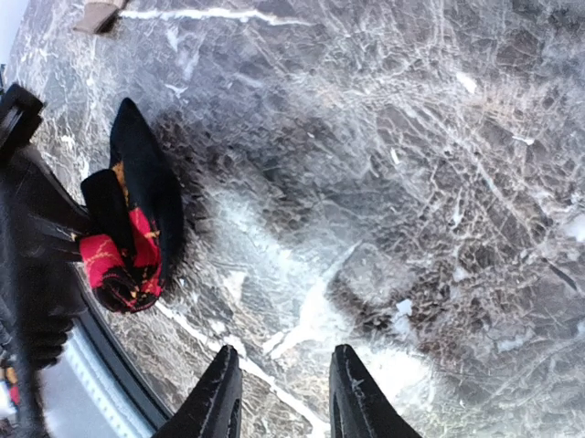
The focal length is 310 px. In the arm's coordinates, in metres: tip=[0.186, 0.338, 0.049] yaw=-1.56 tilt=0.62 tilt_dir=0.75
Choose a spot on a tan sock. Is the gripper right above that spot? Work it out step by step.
Tan sock: pixel (101, 13)
Where the gripper would land: (324, 337)
Gap right in the picture ≈ -0.166 m
Gap up in the picture ≈ 0.214 m
Picture right, in the arm's axes = (cos(yaw), sin(yaw)) = (cos(-1.56), sin(-1.56)) = (0.011, -1.000)
Picture up, in the arm's axes = (-sin(yaw), cos(yaw)) = (1.000, 0.011)
Move = gap right × picture right + gap up × picture up = -0.166 × (0.011, -1.000) + 0.214 × (1.000, 0.011) = (0.212, 0.168) m
Goal = tip + move = (0.186, 0.338) + (0.212, 0.168) = (0.398, 0.506) m
Distance to move = √(0.212² + 0.168²) = 0.270 m
Lined up (within 0.02 m)? 0.270 ≥ 0.02, so no
